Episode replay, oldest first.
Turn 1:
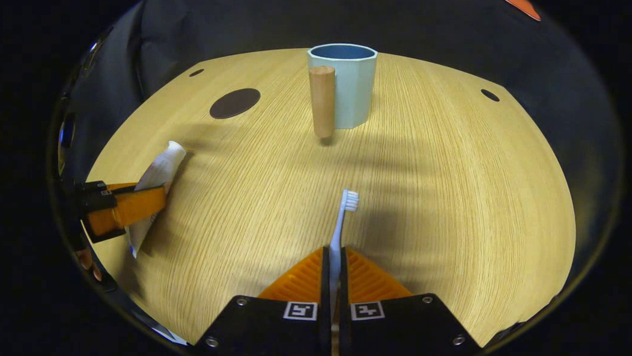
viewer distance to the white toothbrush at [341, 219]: 160 mm
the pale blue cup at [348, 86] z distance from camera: 175 mm
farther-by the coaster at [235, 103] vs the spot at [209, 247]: 133 mm
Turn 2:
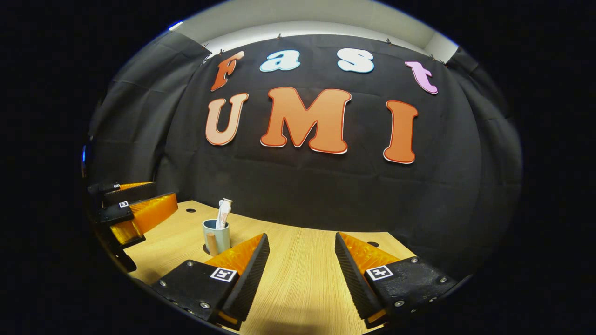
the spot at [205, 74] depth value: 521 mm
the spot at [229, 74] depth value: 477 mm
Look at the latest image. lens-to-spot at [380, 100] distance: 353 mm
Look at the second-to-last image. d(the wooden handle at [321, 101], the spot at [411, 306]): 180 mm
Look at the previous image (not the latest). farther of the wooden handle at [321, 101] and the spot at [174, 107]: the spot at [174, 107]
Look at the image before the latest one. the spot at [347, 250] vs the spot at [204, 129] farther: the spot at [204, 129]
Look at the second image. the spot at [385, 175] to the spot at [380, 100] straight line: 258 mm
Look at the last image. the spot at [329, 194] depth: 432 mm
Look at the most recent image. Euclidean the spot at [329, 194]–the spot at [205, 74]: 922 mm
